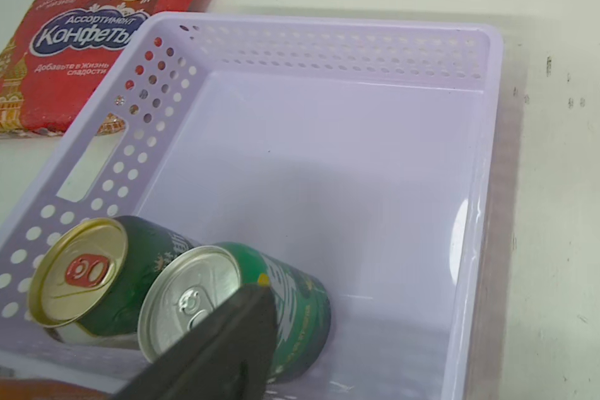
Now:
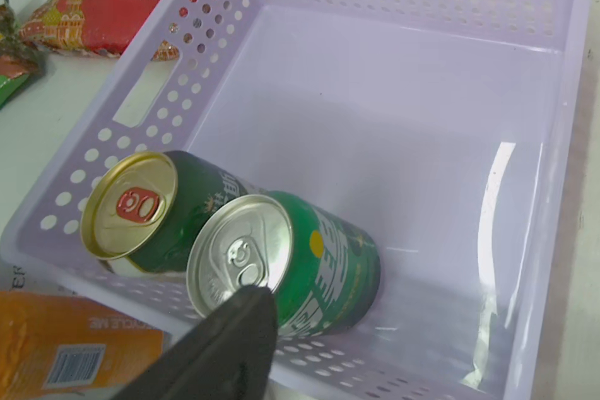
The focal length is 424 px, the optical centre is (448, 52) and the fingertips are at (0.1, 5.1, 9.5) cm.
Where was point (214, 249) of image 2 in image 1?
[165, 300]
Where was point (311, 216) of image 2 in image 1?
[258, 260]
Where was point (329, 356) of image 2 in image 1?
[282, 399]
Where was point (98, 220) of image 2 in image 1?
[46, 290]
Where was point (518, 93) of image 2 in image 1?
[449, 132]
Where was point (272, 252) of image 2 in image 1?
[221, 296]
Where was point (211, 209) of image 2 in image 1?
[160, 267]
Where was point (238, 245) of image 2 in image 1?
[188, 295]
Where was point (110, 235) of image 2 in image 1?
[58, 303]
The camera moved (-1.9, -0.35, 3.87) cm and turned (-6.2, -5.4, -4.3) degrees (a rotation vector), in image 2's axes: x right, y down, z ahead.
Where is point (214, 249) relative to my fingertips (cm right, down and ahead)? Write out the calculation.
Match in image 1: (165, 300)
Lens distortion: small, but non-square pixels can throw off triangulation
Depth: about 20.7 cm
Right of the camera: about -11.6 cm
Down from the camera: about 9.0 cm
Offset = (right, down, depth) - fingertips = (-11.6, 9.0, 20.7) - (0.1, 5.1, 9.5) = (-11.7, 3.9, 11.2) cm
Between the fingers? no
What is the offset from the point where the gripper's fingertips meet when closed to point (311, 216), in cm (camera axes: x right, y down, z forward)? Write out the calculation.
Match in image 1: (258, 260)
Lens distortion: small
With the camera's turn undone = (258, 260) rotated by (6.2, 5.4, 4.3) degrees = (299, 187)
Disparity in y = 187 - 216 = -29 px
Pixels from centre = 187 - 52 = 135 px
Depth = (focal length * move down - pixels from centre * move ahead) / disparity = (424 * (-0.35) - 135 * 3.87) / (-29) = (-148.4 - 522.45) / (-29) = -670.85 / (-29) = 23.1 cm
Right of the camera: about -7.6 cm
Down from the camera: about 8.4 cm
Offset = (right, down, depth) - fingertips = (-7.6, 8.4, 23.1) - (0.1, 5.1, 9.5) = (-7.7, 3.3, 13.6) cm
Between the fingers? no
